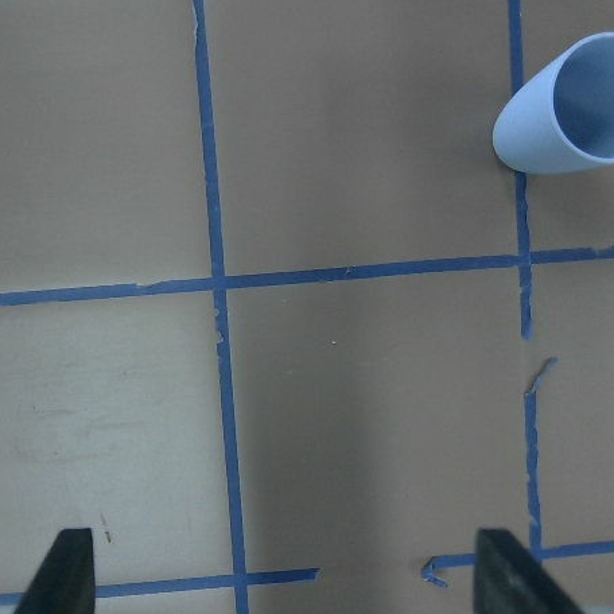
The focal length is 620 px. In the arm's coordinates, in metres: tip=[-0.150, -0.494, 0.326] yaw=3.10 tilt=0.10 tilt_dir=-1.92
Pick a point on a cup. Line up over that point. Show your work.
Cup: at (585, 115)
Going straight down, the gripper lands at: (238, 385)
Error right in the image ≈ 0.256 m
Error up in the image ≈ 0.196 m
Image right, in the arm's axes = (cos(yaw), sin(yaw)) = (cos(3.10), sin(3.10)) = (-0.999, 0.042)
Image up, in the arm's axes = (-sin(yaw), cos(yaw)) = (-0.042, -0.999)
Move = error right * image right + error up * image up = 0.256 * (-0.999, 0.042) + 0.196 * (-0.042, -0.999) = (-0.264, -0.185) m
New position = tip + move = (-0.150, -0.494) + (-0.264, -0.185) = (-0.414, -0.679) m
Length of the move = sqrt((-0.264)^2 + (-0.185)^2) = 0.322 m
Lined up before the move (within 0.02 m)? 0.322 >= 0.02, so no
